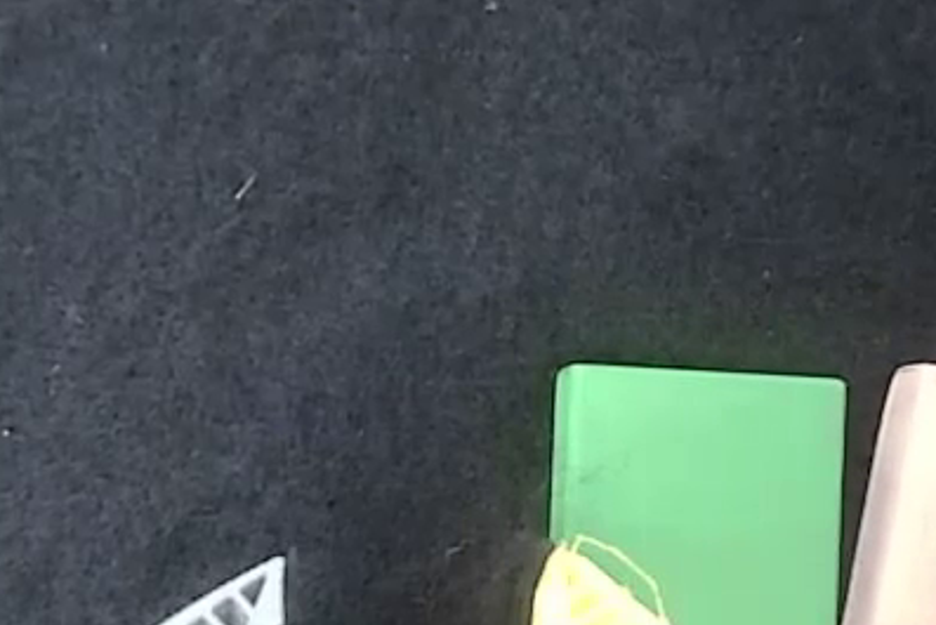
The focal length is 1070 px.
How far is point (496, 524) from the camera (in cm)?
13.8
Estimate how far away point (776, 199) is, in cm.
14.0
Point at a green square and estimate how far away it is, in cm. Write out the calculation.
Pixel: (701, 503)
Endpoints: (551, 505), (843, 515)
Size in pixels = sqrt((843 - 551)^2 + (515 - 505)^2) = 292 px
Actual size: about 3.5 cm
Depth = focal length * actual size / size in pixels = 1070 * 3.5 / 292 = 12.8 cm
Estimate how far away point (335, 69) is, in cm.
13.9
